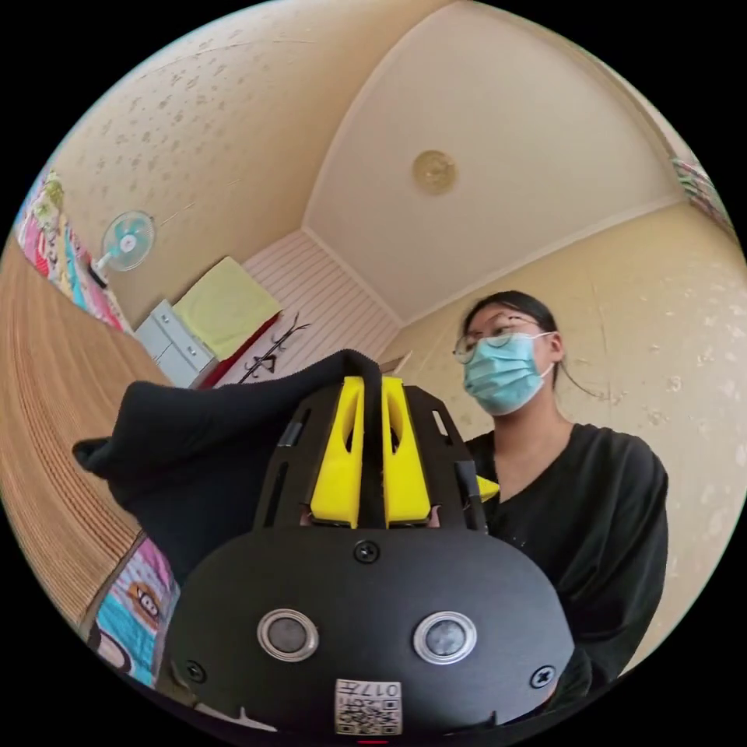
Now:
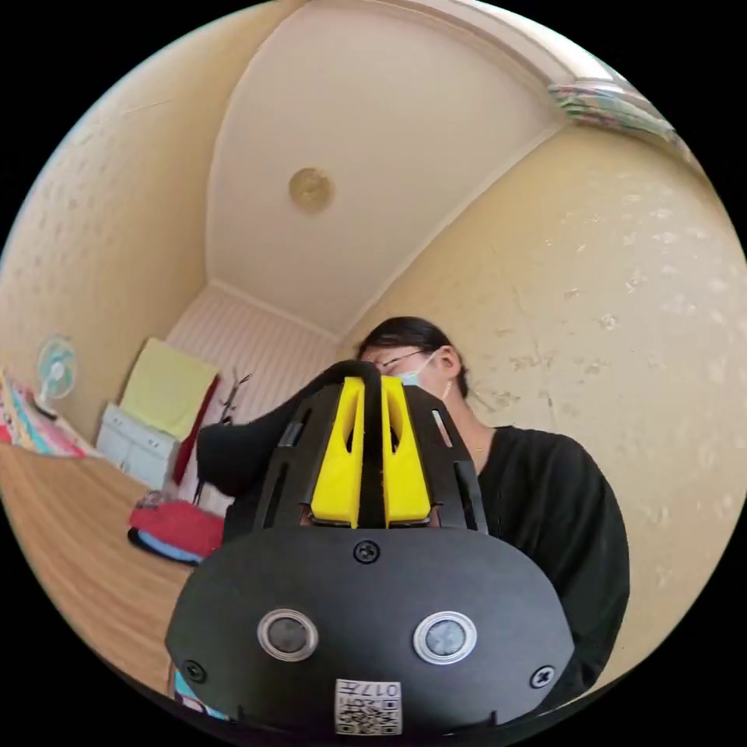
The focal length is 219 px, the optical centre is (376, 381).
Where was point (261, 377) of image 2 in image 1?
[318, 329]
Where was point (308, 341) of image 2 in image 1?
[374, 313]
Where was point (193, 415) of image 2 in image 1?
[240, 341]
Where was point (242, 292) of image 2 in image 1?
[326, 246]
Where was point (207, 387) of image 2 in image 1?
[264, 320]
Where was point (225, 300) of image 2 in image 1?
[308, 247]
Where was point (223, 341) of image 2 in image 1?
[294, 284]
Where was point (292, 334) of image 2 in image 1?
[362, 302]
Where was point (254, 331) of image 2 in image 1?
[327, 285]
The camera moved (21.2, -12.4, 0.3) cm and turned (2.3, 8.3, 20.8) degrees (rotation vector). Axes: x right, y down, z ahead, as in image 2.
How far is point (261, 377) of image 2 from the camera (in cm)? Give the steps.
In image 1: (318, 329)
Lens distortion: too large to triangulate
Depth by eye ~ 272.9 cm
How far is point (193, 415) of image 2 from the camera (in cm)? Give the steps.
In image 1: (240, 341)
Lens distortion: too large to triangulate
Depth by eye ~ 191.0 cm
